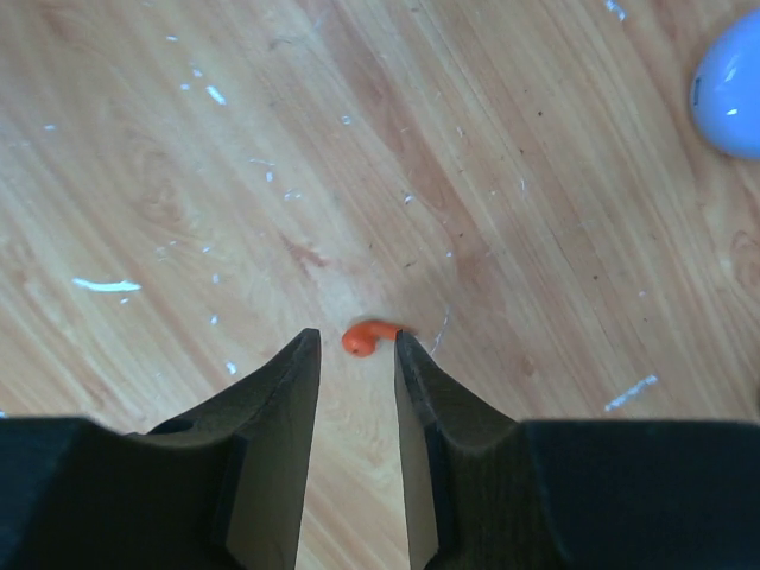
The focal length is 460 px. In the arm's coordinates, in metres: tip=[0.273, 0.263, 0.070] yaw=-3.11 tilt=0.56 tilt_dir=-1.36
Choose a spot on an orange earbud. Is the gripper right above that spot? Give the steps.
Orange earbud: pixel (360, 339)
Spot straight below the gripper: (377, 285)
Offset right in the image ~ -0.007 m
Offset up in the image ~ -0.024 m
Image right, in the arm's axes = (cos(yaw), sin(yaw)) = (cos(-3.11), sin(-3.11)) = (-1.000, -0.032)
Image up, in the arm's axes = (-sin(yaw), cos(yaw)) = (0.032, -1.000)
Move = offset right * image right + offset up * image up = -0.007 * (-1.000, -0.032) + (-0.024) * (0.032, -1.000) = (0.006, 0.024) m
New position = tip + move = (0.273, 0.263) + (0.006, 0.024) = (0.279, 0.287) m
Distance to move = sqrt(0.006**2 + 0.024**2) = 0.025 m
Lined up (within 0.02 m)? 0.025 >= 0.02, so no
